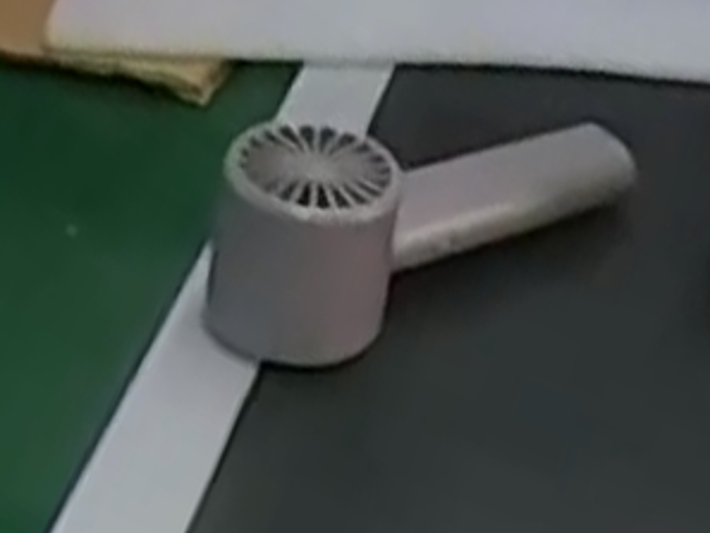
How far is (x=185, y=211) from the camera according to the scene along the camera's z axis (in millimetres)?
601

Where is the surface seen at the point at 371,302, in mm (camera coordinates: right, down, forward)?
(5, 11, 548)

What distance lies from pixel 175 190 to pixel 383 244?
11.3 cm

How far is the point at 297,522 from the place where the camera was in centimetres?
64.0

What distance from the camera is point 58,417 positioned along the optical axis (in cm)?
55.7

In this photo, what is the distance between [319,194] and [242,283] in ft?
0.135

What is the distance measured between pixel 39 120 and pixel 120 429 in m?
0.198

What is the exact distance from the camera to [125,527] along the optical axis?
48.9 centimetres

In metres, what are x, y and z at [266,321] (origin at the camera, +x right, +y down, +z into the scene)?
(-0.028, 0.017, 0.555)

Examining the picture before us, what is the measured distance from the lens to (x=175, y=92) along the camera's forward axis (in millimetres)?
689

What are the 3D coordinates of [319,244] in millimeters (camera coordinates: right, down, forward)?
(-11, -6, 527)

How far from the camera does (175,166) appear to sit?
0.627 m

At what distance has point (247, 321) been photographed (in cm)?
55.7

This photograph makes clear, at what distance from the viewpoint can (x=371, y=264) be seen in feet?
1.748

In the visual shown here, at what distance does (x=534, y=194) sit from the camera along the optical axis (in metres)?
0.600
